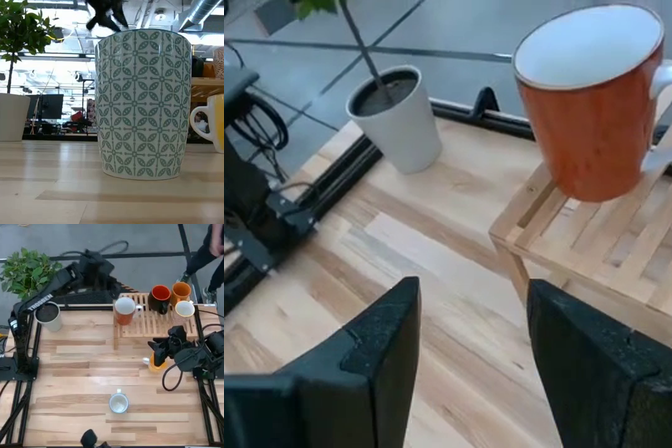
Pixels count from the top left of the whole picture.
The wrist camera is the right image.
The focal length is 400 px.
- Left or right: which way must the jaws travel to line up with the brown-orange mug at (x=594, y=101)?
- right
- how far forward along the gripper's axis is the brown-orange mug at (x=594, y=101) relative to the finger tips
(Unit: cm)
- 16.4 centimeters
